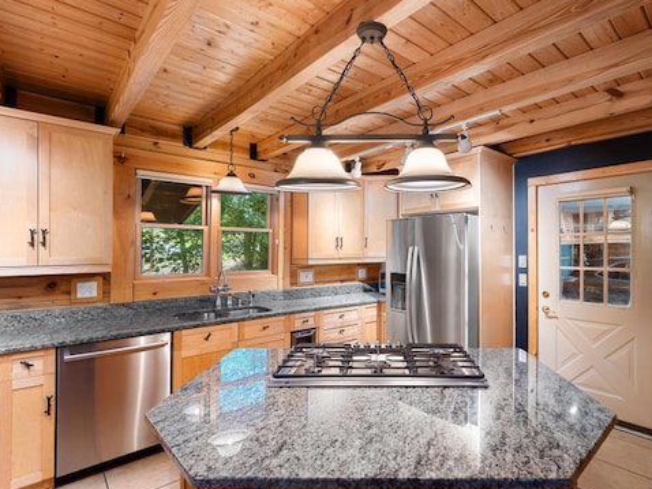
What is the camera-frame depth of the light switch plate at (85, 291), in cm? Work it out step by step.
Edges: (71, 289), (103, 289)
True span across the view ≈ 23.9 cm
Apparent span = 103 - 71 = 32 px
Focal length ≈ 380 px
Depth = focal length · true span / apparent span = 380 · 23.9 / 32 = 283.8 cm
